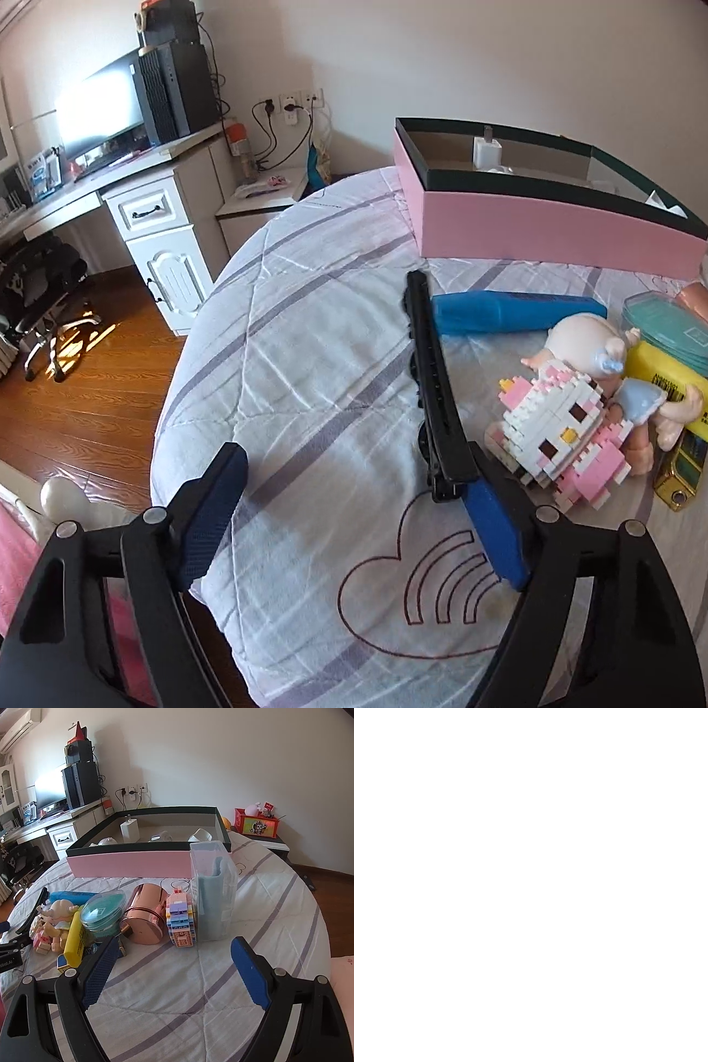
Prompt: For this photo, is the round counter at pixel 301,381 or the soft-looking doll at pixel 594,348 closer to the camera? Use a full sentence.
Response: When the round counter at pixel 301,381 and the soft-looking doll at pixel 594,348 are compared by distance to the camera, the closer is the soft-looking doll.

Prompt: For this photo, is the blue marker at pixel 513,318 or the long black toothed hair clip at pixel 436,392 closer to the camera? Use a full sentence.
Response: When the blue marker at pixel 513,318 and the long black toothed hair clip at pixel 436,392 are compared by distance to the camera, the closer is the long black toothed hair clip.

Prompt: For this photo, is point 424,375 or point 102,142 closer to the camera? Use a full sentence.
Response: When point 424,375 and point 102,142 are compared by distance to the camera, the closer is point 424,375.

Prompt: For this photo, is point 371,281 or point 602,523 closer to the camera? Use a full sentence.
Response: When point 371,281 and point 602,523 are compared by distance to the camera, the closer is point 602,523.

Prompt: For this photo, is point 476,391 or point 152,263 closer to the camera? Use a full sentence.
Response: When point 476,391 and point 152,263 are compared by distance to the camera, the closer is point 476,391.

Prompt: Quick one: depth of point 436,599 (centimetres)? Use a full sentence.
Response: The estimated depth of point 436,599 from the camera is 7.9 centimetres.

Prompt: The round counter at pixel 301,381 to the soft-looking doll at pixel 594,348, how far (centimetres)? Use a full sentence.
Response: As the crow flies, the round counter at pixel 301,381 to the soft-looking doll at pixel 594,348 is 12.0 centimetres.

